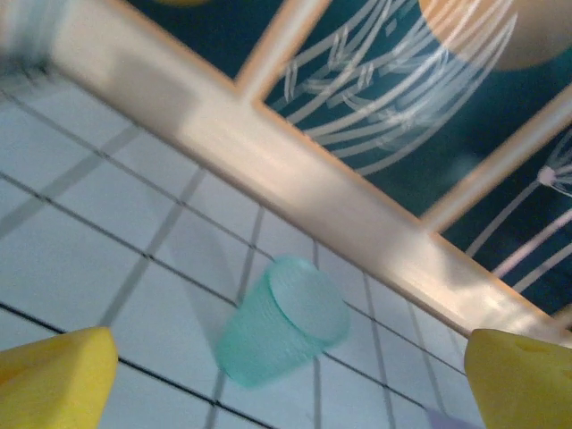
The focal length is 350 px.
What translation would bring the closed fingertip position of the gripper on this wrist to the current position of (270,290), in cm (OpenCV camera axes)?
(-1.1, 1.7, 15.1)

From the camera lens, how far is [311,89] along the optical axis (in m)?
0.470

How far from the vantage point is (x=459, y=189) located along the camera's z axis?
1.743 feet

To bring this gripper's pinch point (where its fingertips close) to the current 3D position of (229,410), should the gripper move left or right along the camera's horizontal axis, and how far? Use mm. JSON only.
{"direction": "left", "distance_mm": 44}

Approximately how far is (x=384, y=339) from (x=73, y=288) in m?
0.376

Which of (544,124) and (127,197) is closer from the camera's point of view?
(127,197)

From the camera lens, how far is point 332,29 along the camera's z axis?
1.413ft

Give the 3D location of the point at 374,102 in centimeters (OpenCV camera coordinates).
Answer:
(12.2, -15.3, 47.3)

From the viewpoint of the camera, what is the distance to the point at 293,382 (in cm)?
32.5

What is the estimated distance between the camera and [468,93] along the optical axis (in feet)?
1.508

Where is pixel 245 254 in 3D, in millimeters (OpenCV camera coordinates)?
(-46, 44, 418)

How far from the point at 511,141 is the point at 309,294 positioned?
40.3 cm

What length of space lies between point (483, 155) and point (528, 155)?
62mm

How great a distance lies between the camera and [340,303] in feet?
0.926

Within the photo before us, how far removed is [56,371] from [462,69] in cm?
51.2

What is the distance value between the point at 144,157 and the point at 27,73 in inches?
6.44

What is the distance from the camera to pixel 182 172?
1.496 ft

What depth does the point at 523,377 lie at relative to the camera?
2.88 inches

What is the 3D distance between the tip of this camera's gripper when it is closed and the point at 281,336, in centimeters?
15.5

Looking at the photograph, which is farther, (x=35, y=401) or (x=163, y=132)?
(x=163, y=132)

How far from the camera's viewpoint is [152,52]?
45.5 centimetres

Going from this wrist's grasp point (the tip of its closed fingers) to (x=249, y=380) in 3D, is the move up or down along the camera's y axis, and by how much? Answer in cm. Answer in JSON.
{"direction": "down", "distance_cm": 9.5}

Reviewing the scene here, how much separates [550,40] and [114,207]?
0.533m

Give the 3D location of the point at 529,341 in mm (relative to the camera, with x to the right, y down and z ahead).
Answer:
(57, 29, 82)

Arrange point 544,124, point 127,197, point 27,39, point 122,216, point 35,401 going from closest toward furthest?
1. point 35,401
2. point 122,216
3. point 127,197
4. point 27,39
5. point 544,124

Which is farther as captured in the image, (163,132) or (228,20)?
(163,132)

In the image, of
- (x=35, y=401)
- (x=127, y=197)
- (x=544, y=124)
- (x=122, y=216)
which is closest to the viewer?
(x=35, y=401)
